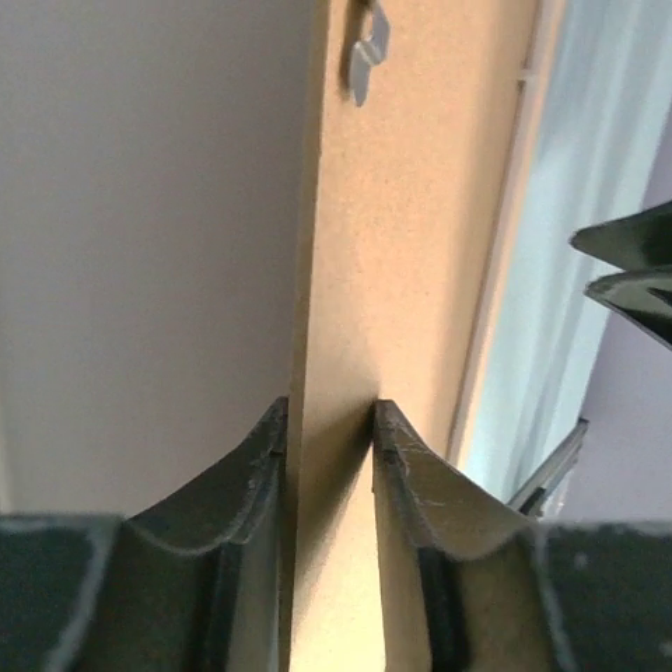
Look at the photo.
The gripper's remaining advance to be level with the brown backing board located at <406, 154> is 27 mm.
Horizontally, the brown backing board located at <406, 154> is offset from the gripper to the right.
